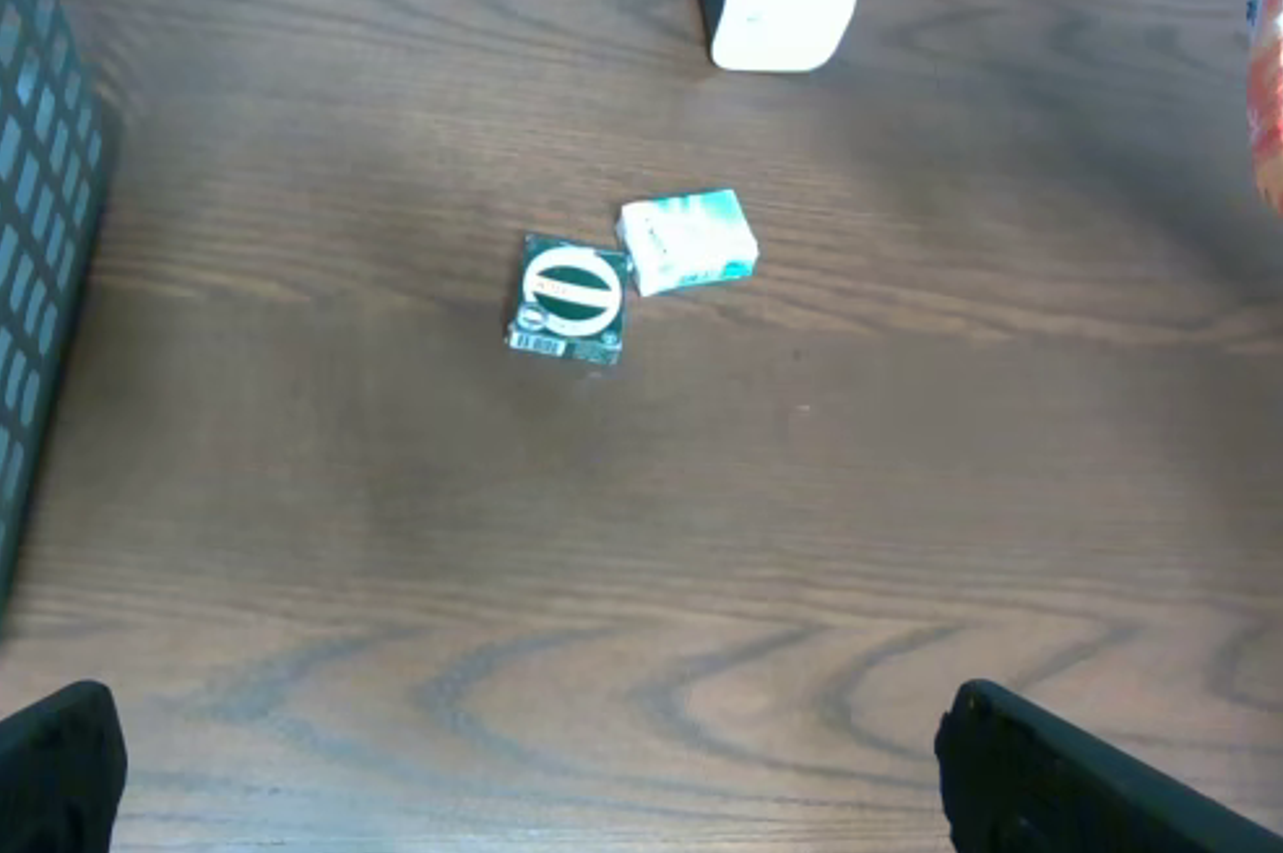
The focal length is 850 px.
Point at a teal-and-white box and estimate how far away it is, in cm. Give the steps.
Pixel: (688, 237)
Edges: (629, 251), (750, 230)
Apparent size = sqrt((750 - 629)**2 + (251 - 230)**2) = 123 px
Physical size ~ 7.4 cm
Depth = focal length * physical size / apparent size = 850 * 7.4 / 123 = 51.1 cm
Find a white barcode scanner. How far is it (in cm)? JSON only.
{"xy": [774, 3], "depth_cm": 53.7}
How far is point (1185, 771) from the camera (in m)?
0.46
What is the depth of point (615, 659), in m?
0.44
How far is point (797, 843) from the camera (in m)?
0.42
